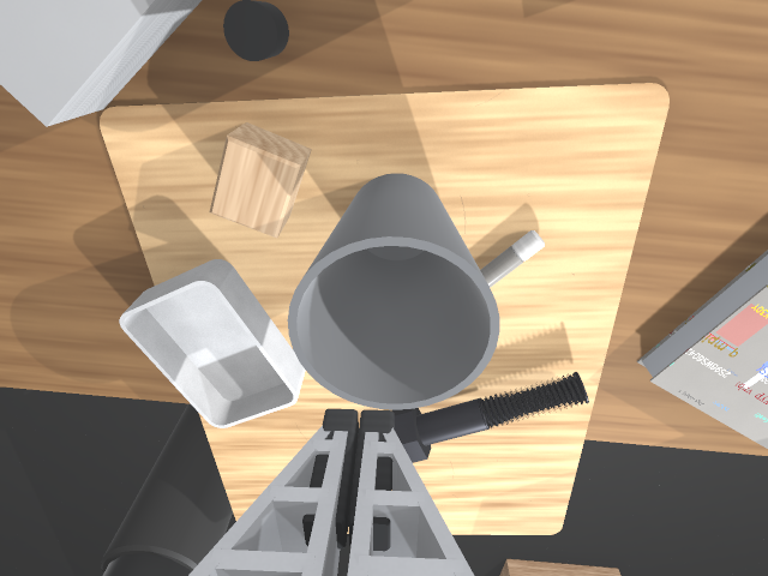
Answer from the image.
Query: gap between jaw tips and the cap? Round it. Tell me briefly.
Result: Estimated at 6 inches.
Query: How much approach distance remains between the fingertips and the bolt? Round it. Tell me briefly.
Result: Around 4 inches forward.
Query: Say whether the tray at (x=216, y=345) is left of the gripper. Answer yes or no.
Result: Yes.
